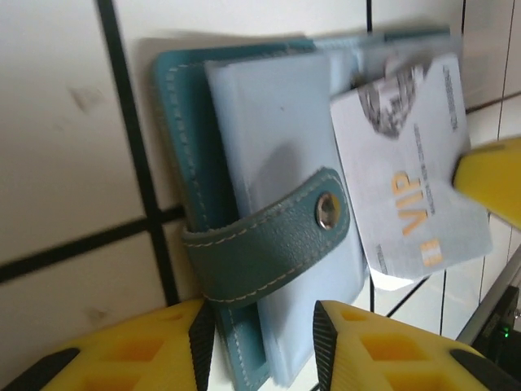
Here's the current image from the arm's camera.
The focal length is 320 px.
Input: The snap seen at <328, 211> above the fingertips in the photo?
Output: Yes.
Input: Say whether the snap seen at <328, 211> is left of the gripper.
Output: No.
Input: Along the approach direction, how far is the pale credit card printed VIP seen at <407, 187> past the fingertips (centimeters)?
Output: Around 4.9 centimeters.
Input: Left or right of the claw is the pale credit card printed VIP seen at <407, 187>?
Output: Right.
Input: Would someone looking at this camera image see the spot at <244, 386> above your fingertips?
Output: No.
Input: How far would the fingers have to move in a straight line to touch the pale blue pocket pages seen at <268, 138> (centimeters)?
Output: Around 5.0 centimeters.
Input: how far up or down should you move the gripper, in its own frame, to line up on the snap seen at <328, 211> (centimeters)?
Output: 3.0 centimeters up.
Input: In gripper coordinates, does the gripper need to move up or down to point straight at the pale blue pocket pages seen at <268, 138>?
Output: Up.
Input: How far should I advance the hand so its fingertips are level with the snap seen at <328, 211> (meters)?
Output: Around 0.008 meters.
